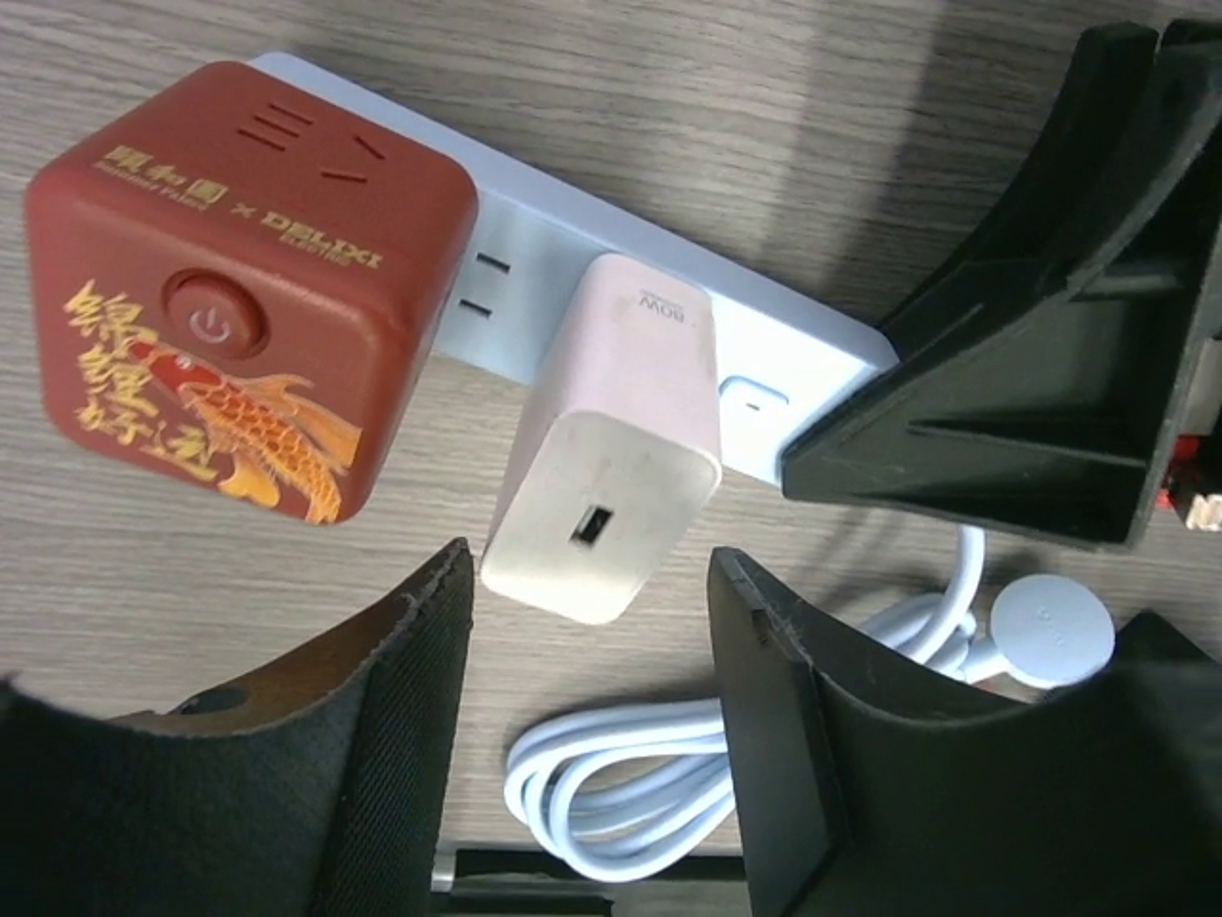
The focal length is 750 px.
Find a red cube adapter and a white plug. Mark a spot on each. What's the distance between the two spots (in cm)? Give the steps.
Red cube adapter: at (249, 249), depth ≈ 10.9 cm
White plug: at (613, 469), depth ≈ 13.1 cm
Offset in the image plane ≈ 6.3 cm
Depth offset = 13.1 - 10.9 = 2.2 cm
Distance = sqrt(offset in the image plane^2 + depth offset^2) = sqrt(6.3^2 + 2.2^2) = 6.7 cm
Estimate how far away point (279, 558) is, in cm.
23.4
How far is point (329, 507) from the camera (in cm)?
13.7
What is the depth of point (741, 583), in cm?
11.6
